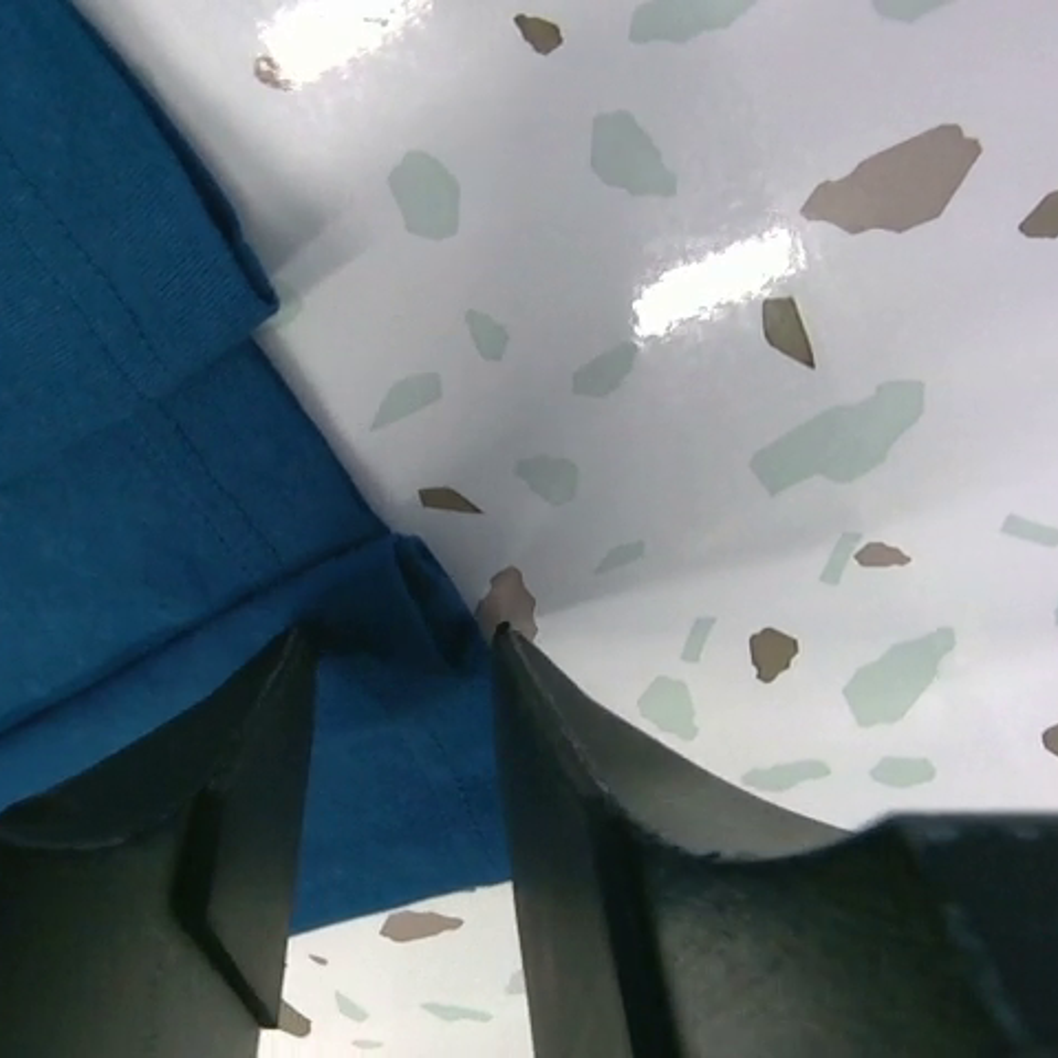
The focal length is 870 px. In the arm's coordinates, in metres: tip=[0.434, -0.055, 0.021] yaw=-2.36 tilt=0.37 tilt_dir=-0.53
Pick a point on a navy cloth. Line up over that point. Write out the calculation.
Navy cloth: at (16, 494)
Spot straight below the gripper: (402, 633)
Error right in the picture ≈ -0.069 m
Error up in the picture ≈ 0.022 m
Picture right, in the arm's axes = (cos(yaw), sin(yaw)) = (cos(-2.36), sin(-2.36)) = (-0.710, -0.704)
Picture up, in the arm's axes = (-sin(yaw), cos(yaw)) = (0.704, -0.710)
Move = error right × picture right + error up × picture up = -0.069 × (-0.710, -0.704) + 0.022 × (0.704, -0.710) = (0.064, 0.033) m
Target = tip + move = (0.434, -0.055) + (0.064, 0.033) = (0.498, -0.022) m
Distance to move = √(0.064² + 0.033²) = 0.072 m
Lined up to begin with (within 0.02 m)? 0.072 ≥ 0.02, so no
